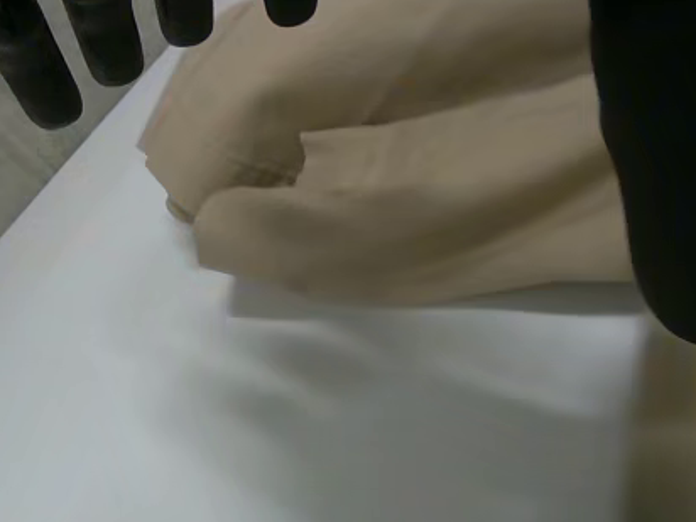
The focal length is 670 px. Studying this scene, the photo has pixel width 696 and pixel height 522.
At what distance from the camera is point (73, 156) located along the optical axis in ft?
2.02

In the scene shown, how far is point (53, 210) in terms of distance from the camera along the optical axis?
560mm

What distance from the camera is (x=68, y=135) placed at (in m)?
0.62

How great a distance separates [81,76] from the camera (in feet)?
2.04

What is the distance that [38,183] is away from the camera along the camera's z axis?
0.60 meters

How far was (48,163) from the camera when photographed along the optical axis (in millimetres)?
608

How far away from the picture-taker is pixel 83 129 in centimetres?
62.8

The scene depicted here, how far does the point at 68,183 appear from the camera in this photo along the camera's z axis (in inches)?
22.86
